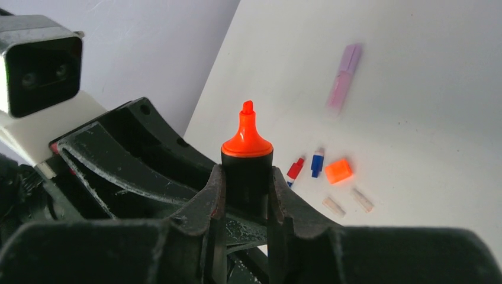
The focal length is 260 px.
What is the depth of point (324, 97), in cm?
40.7
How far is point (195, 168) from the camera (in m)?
0.165
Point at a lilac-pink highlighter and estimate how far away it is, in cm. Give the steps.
Pixel: (353, 51)
Edges: (332, 111), (355, 44)
Apparent size = √((355 − 332)² + (111 − 44)²) = 71 px
Physical size ≈ 10.5 cm
Distance from the camera = focal length × physical size ÷ apparent size = 260 × 10.5 ÷ 71 = 38.5 cm
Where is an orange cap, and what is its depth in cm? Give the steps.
Pixel: (338, 171)
Edges: (327, 176), (349, 166)
Apparent size = √((349 − 327)² + (176 − 166)²) = 24 px
Physical size ≈ 3.4 cm
Distance from the camera = focal length × physical size ÷ apparent size = 260 × 3.4 ÷ 24 = 36.8 cm
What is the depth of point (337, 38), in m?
0.419
